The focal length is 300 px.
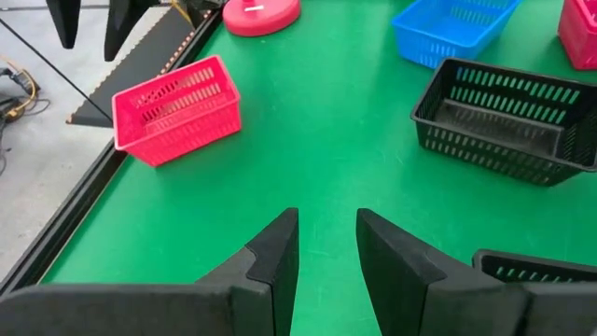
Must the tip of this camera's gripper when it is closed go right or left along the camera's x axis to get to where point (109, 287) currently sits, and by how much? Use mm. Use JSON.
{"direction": "left", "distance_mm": 32}

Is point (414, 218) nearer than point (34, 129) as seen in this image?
Yes

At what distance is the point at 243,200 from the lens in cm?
34.6

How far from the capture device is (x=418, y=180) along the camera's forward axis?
0.323 meters

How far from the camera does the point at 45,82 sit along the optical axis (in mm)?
2367

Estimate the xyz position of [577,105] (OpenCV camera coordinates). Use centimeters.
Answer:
(28.1, -6.7, 30.3)

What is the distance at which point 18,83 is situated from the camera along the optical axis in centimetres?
230.8

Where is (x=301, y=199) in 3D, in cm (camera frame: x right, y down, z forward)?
(0.1, 3.1, 33.4)

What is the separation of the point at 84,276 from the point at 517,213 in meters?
0.448

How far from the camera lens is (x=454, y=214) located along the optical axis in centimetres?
29.5

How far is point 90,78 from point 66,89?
0.621 feet

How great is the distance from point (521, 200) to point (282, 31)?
0.452 m

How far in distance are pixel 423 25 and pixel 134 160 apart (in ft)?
1.506

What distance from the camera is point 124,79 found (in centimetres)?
213.3

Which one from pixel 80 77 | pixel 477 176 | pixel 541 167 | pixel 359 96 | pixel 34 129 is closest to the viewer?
pixel 541 167

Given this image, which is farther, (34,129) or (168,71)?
(34,129)

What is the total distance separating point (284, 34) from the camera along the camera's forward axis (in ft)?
1.761

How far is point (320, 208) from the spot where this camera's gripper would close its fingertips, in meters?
0.215

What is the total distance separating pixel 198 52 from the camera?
1.785ft

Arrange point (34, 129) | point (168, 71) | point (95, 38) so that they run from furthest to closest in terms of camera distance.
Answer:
1. point (95, 38)
2. point (34, 129)
3. point (168, 71)

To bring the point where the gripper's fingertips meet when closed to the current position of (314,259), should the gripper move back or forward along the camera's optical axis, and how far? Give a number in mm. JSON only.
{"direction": "forward", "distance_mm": 182}

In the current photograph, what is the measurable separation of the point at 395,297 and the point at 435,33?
1.611ft

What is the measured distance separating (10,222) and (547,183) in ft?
7.122

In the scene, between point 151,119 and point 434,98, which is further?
point 151,119

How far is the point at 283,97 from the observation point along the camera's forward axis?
0.438 m

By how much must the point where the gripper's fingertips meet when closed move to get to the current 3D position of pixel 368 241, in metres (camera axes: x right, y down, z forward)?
(0.010, 0.002, -0.021)

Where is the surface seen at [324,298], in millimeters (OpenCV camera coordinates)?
(21, 114, 271)
